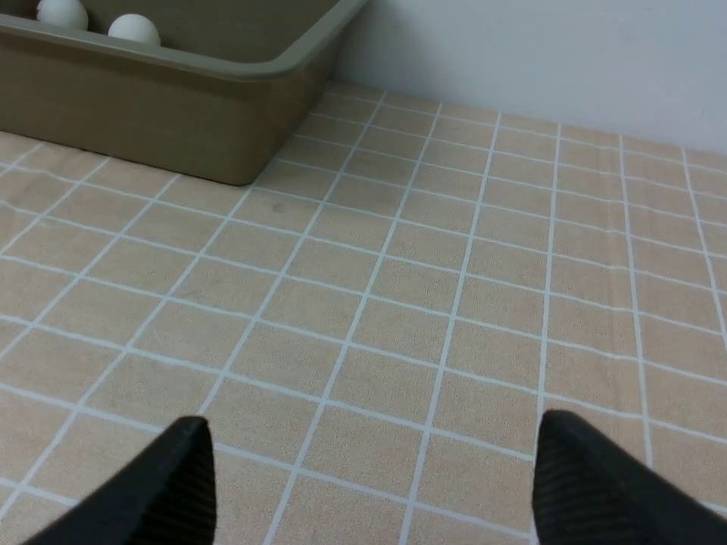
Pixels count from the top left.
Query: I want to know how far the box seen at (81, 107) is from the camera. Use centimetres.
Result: 43.2 centimeters.
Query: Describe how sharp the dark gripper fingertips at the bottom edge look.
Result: Blurry and out of focus.
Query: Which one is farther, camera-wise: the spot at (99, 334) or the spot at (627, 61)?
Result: The spot at (627, 61).
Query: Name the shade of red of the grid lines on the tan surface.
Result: They're not red; they're whitish.
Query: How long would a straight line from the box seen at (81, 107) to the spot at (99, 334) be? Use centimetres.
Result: 17.8 centimeters.
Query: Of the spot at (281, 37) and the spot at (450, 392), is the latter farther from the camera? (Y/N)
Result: N.
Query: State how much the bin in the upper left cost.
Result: I can't tell its price from a photo.
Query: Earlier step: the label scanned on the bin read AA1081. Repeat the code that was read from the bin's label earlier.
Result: The code read from the bin's label was AA1081.
